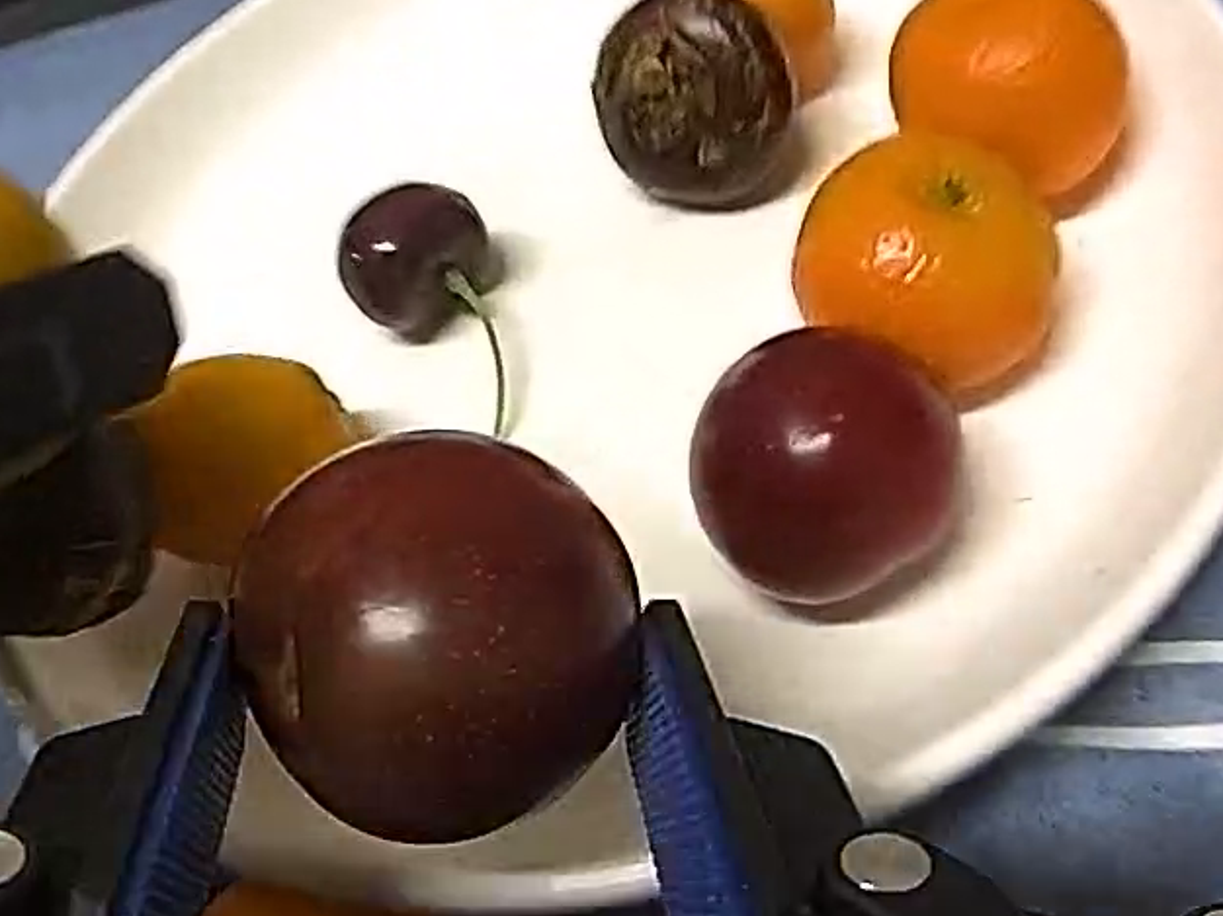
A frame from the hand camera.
Would a gripper nudging the large orange near x=1011, y=53 straight to the image's closest side edge push it left or right?
Answer:
right
In a mirror-image copy of this photo, is the dark fruit near x=434, y=608 to the right or left of the large orange near x=1011, y=53?
Answer:
right
A helper must lay a rope straight from the camera to one object. Which requires the longest rope, the dark fruit near x=434, y=608 or the large orange near x=1011, y=53?
Answer:
the large orange
If the rule is 'grab the dark fruit near x=434, y=608 unless it is farther from the camera than the large orange near x=1011, y=53', should the dark fruit near x=434, y=608 be grabbed?
Answer:
yes
